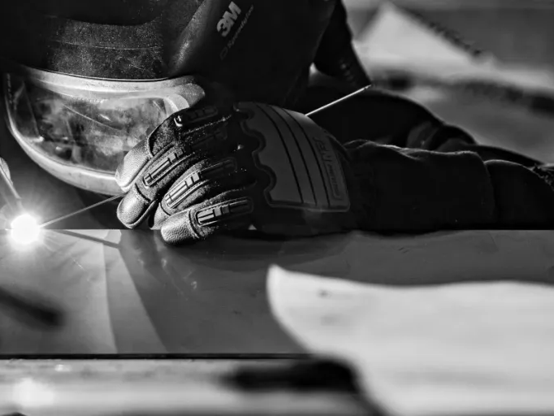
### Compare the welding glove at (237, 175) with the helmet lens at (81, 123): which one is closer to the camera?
the welding glove

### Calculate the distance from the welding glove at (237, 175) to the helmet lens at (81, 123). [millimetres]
196mm

